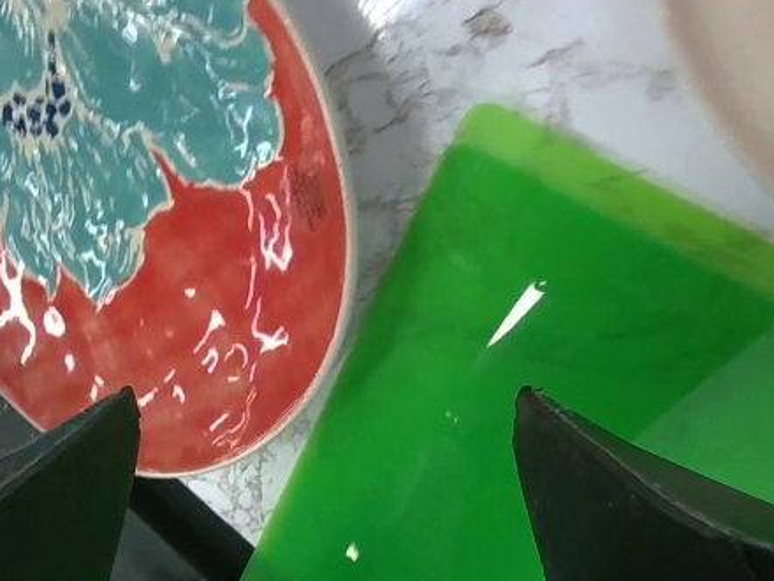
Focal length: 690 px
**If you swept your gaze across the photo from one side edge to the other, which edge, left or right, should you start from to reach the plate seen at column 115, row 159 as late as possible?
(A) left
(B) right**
B

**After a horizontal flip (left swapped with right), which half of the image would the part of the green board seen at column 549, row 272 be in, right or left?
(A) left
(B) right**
A

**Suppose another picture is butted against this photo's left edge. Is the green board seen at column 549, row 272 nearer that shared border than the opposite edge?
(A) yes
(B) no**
B

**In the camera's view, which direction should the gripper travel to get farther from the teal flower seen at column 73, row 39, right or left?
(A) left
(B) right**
B

